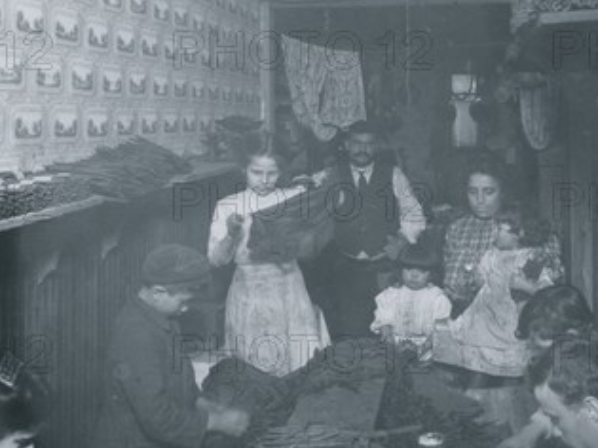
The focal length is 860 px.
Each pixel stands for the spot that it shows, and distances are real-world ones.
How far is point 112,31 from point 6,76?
6.28 ft

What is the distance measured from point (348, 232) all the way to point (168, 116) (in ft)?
6.63

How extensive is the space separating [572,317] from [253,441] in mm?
1999

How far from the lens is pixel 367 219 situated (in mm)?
8338

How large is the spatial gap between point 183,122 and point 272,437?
4710mm

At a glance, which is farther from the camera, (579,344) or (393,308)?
(393,308)

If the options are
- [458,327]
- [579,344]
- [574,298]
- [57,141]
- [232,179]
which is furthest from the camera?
[232,179]

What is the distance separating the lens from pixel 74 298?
5.74m

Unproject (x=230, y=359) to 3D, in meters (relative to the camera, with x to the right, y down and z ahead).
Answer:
(-0.50, 1.00, 6.37)

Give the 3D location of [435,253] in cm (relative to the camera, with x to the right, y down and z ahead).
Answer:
(126, 27, 789)

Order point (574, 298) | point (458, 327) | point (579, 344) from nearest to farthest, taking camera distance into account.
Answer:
point (579, 344) < point (574, 298) < point (458, 327)

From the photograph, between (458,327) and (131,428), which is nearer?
(131,428)

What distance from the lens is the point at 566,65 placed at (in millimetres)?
6953

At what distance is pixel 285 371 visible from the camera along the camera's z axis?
7.05 meters

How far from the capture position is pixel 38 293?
5.17 m

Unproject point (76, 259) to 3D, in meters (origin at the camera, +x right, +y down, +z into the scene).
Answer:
(-1.45, 0.24, 5.78)

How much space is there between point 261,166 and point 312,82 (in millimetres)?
4805

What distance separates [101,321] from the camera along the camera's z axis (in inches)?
244

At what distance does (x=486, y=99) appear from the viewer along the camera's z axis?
12149 mm

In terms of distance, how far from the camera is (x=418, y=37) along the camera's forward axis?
12.2 meters

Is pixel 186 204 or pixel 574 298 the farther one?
pixel 186 204

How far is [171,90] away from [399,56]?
15.8 ft

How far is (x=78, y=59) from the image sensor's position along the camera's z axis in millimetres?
6293
